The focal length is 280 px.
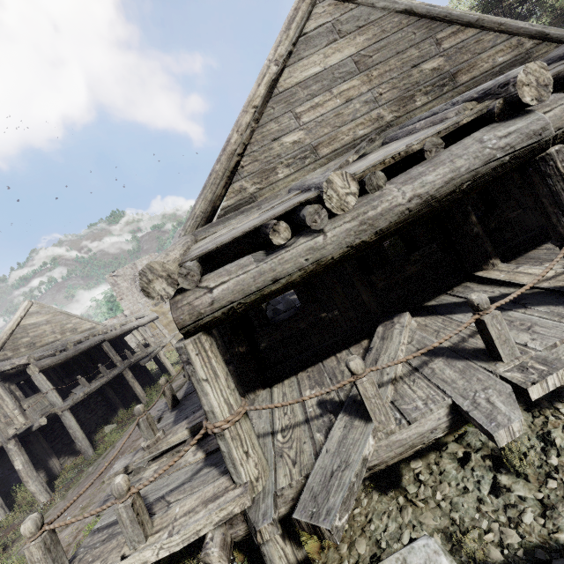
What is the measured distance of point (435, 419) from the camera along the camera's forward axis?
2938 mm

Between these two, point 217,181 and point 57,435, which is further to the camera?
point 57,435

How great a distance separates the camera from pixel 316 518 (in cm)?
241

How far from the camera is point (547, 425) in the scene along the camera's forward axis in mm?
3426

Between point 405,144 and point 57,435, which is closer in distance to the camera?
point 405,144

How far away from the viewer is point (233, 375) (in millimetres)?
4980

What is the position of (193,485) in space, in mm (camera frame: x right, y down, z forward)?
(-1168, 2679, 3719)

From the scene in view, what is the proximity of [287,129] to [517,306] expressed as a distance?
476 cm

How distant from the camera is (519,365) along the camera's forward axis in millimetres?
2916

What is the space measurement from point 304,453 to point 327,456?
1.32 ft

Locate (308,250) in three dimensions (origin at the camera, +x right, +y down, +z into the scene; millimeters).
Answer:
(292, -340, 3064)

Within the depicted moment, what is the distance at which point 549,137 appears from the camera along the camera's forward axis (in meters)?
3.18

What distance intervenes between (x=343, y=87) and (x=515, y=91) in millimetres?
3213

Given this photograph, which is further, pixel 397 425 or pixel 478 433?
pixel 478 433

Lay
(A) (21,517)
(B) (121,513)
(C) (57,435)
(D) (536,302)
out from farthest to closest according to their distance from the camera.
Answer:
(C) (57,435), (A) (21,517), (D) (536,302), (B) (121,513)

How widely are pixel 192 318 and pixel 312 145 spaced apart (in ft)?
13.7

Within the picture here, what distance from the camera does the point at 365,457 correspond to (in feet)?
9.03

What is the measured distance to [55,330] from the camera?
1777 centimetres

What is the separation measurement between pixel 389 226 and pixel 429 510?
3.47 m

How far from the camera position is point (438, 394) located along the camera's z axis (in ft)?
10.1

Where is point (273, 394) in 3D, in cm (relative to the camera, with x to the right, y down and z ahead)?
(-14, 193, 485)

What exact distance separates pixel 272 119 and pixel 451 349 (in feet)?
16.2

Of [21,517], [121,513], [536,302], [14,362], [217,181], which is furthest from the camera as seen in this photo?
[14,362]
